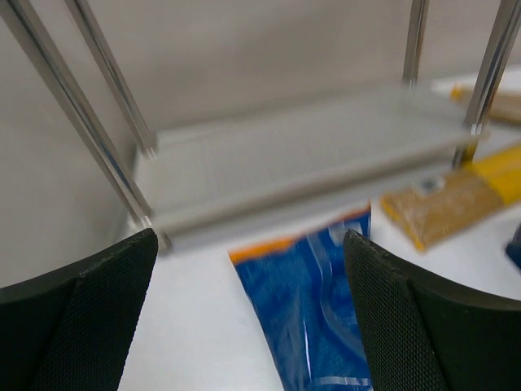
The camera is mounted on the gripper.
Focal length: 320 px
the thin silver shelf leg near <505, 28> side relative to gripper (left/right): right
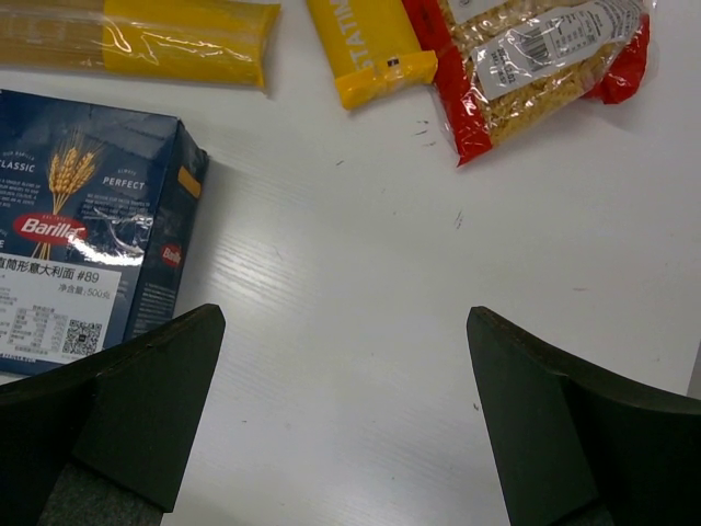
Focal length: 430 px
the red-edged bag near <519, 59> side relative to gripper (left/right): right
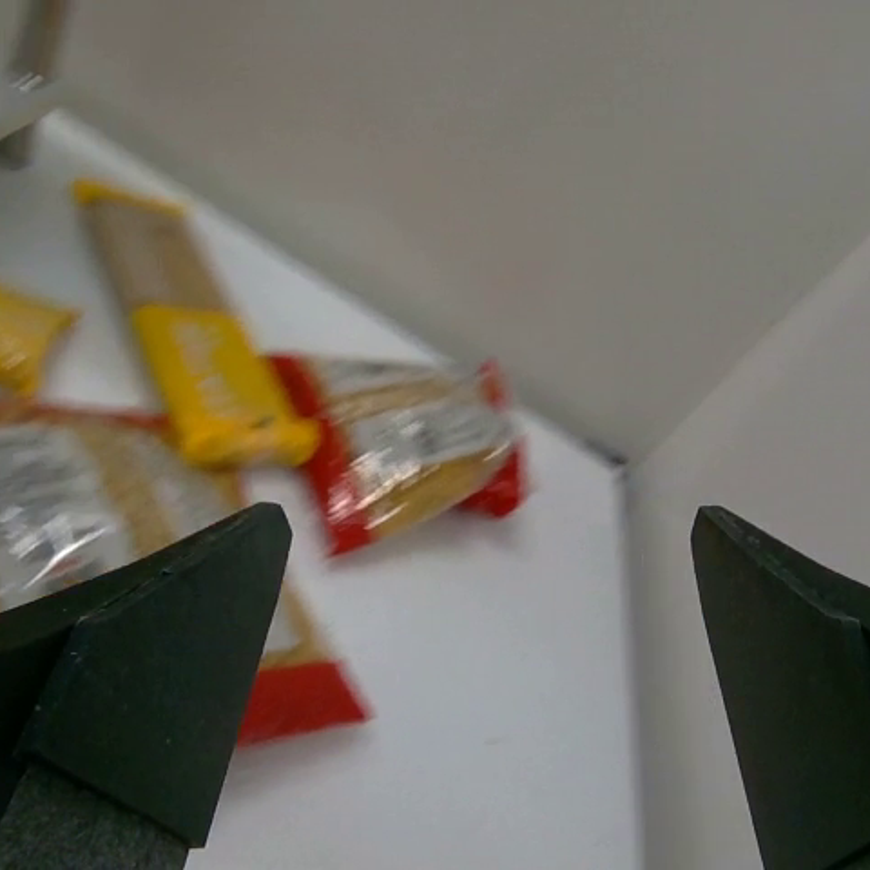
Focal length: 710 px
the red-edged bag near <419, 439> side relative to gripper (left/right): left
